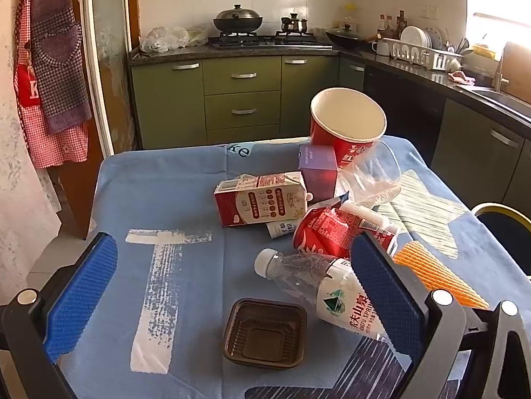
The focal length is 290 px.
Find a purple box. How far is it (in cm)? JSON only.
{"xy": [319, 168], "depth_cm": 37.0}
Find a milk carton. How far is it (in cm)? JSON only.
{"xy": [260, 198], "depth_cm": 36.0}
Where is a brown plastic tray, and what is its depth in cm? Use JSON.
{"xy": [264, 327], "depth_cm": 23.8}
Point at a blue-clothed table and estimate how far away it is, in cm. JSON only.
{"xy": [163, 177], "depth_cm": 49.6}
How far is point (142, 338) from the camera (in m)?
0.23
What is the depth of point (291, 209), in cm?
35.7
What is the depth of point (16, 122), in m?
0.83
